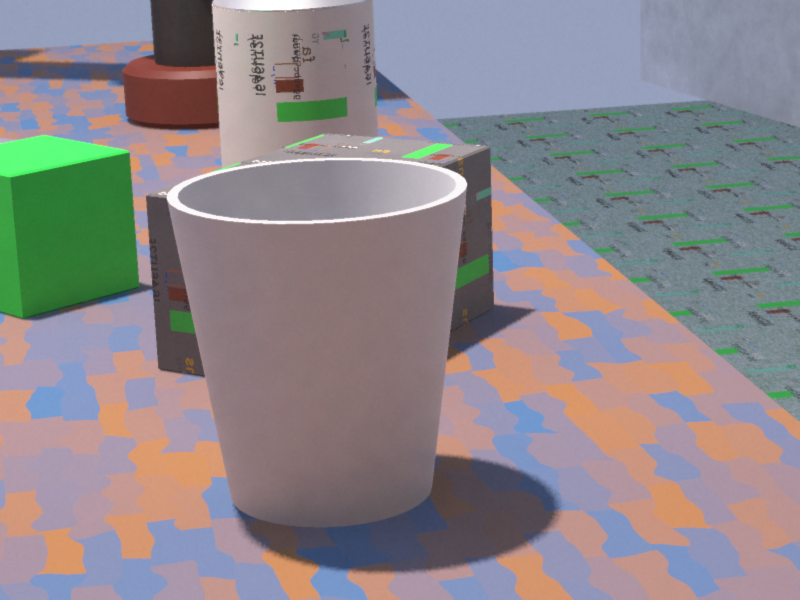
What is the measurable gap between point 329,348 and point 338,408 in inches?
0.74

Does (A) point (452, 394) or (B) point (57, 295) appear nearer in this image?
(A) point (452, 394)

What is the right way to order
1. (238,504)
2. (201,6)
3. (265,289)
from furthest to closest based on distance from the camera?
1. (201,6)
2. (238,504)
3. (265,289)

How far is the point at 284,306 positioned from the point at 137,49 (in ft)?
3.28

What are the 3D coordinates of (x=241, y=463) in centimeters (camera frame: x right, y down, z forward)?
(-4.6, 4.8, 58.0)

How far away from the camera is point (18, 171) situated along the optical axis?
0.79m

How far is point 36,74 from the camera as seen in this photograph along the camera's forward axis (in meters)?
1.41

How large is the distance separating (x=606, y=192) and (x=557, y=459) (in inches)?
152.98

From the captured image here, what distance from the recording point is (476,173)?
30.08 inches

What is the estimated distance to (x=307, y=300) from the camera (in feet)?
1.79

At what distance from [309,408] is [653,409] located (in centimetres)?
15.3

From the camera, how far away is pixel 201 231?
0.55 m

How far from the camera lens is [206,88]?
1.18 metres

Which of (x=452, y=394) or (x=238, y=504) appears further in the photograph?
(x=452, y=394)

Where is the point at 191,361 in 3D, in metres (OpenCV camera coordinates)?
(-0.075, 0.022, 0.718)

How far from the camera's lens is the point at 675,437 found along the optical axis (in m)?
0.64

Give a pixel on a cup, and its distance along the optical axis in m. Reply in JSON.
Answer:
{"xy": [323, 329], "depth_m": 0.551}

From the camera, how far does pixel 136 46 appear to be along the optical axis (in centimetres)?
153.0
